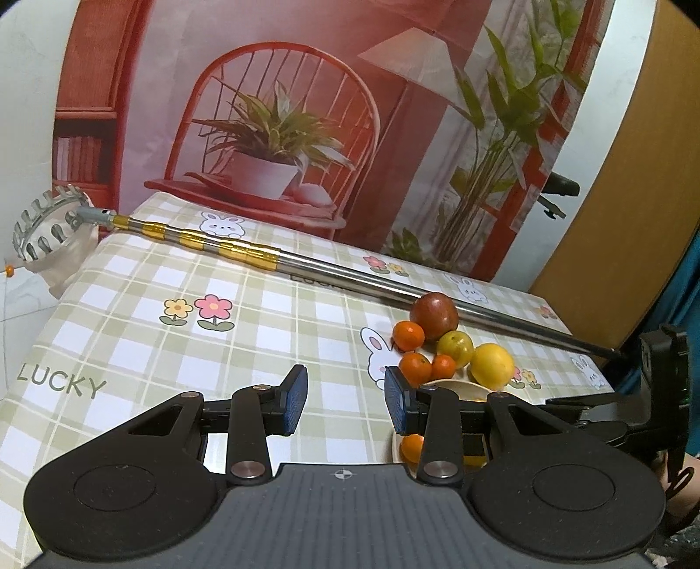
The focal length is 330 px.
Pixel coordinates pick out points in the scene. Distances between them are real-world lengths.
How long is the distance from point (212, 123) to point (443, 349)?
57.4 cm

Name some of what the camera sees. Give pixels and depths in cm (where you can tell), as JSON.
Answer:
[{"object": "plate", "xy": [455, 388]}, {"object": "long metal pole", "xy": [350, 274], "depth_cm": 43.2}, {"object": "checked tablecloth", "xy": [175, 350], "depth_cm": 26.4}]

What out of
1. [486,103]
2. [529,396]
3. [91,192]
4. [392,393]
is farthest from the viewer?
[486,103]

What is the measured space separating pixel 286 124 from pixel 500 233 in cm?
62.4

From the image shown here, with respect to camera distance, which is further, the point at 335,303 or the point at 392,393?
the point at 335,303

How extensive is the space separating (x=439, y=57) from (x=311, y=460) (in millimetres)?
721

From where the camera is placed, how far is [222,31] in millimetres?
425

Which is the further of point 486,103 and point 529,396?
point 486,103

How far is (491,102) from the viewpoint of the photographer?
59.9 centimetres

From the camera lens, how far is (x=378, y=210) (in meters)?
0.74

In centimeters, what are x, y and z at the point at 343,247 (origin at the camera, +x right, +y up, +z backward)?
(-0.1, 8.2, -55.4)

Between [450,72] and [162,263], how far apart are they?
2.137 ft

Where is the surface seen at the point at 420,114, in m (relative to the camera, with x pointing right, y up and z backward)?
(0.163, 0.383, -0.605)

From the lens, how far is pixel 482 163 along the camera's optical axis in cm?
69.5

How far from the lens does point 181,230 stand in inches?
14.99

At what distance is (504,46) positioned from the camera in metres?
0.51

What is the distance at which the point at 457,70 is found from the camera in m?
0.55

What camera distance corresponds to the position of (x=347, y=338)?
365 mm
